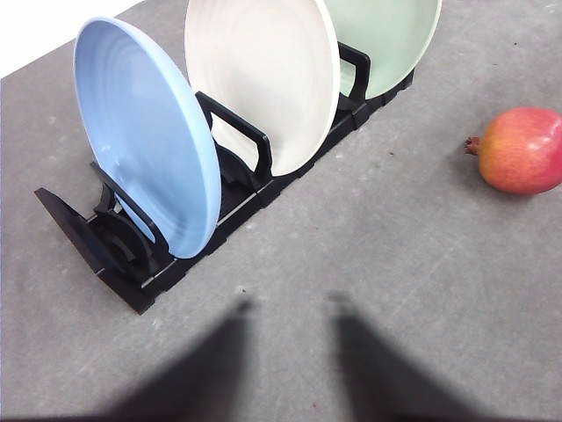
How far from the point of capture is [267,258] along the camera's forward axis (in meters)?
0.380

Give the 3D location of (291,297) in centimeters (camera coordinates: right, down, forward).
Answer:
(0.0, 7.8, 35.5)

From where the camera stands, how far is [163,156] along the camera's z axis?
1.179ft

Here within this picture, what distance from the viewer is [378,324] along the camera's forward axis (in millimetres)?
332

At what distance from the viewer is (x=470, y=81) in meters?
0.491

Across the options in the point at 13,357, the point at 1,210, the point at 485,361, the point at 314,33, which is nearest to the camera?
the point at 485,361

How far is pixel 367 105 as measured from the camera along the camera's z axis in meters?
0.458

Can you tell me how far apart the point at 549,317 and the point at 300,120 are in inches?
10.59

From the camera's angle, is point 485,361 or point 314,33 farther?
point 314,33

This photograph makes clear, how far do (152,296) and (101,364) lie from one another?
0.220 ft

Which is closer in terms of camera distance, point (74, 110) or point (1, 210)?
point (1, 210)

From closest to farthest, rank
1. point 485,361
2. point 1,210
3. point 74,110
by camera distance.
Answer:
point 485,361
point 1,210
point 74,110

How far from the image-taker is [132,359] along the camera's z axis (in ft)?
1.117

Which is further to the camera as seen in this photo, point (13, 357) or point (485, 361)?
point (13, 357)

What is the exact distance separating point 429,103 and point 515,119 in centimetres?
13.3

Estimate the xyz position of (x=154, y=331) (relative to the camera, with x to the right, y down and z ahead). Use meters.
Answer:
(-0.121, 0.106, 0.353)

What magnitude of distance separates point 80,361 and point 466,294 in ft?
1.096

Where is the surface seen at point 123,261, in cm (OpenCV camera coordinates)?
(-15.4, 4.7, 36.5)

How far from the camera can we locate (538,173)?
342 millimetres

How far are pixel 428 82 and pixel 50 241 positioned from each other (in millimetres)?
471

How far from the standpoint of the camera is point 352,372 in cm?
8.6

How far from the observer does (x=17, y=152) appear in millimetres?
510

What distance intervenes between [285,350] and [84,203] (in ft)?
0.930
